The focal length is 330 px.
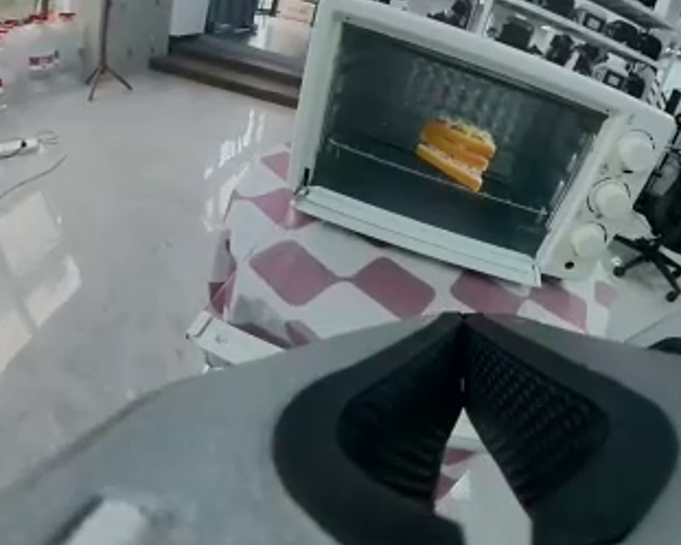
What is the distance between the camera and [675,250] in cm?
125.2

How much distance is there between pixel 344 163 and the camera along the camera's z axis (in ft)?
1.36

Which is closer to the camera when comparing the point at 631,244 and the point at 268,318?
the point at 268,318

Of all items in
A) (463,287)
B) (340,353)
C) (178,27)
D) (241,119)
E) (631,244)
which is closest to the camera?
(340,353)

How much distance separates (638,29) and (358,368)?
11.930 feet

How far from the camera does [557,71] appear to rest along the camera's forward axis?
232 mm

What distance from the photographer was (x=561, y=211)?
33.2cm

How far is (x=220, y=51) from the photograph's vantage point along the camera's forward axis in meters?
2.76

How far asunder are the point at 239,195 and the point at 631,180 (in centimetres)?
49.1

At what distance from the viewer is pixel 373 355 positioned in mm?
92

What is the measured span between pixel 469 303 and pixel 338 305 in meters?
0.15

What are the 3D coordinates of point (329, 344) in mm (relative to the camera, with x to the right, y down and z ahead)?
(-3, 20, 99)

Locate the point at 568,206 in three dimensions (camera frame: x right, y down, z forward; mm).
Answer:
(262, -62, 321)

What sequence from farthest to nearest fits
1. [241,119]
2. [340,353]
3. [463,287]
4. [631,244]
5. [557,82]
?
[241,119]
[631,244]
[463,287]
[557,82]
[340,353]

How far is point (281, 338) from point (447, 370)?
0.868 ft

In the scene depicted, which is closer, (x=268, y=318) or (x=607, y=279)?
(x=268, y=318)

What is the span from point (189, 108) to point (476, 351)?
2728 millimetres

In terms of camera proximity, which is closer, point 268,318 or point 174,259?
point 268,318

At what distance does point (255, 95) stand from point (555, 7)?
2757mm

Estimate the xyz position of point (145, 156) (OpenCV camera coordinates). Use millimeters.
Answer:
(-1105, -549, 1755)

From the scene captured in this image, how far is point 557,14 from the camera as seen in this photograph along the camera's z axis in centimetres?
170.2

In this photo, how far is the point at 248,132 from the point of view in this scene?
2174mm

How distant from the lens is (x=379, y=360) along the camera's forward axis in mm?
90
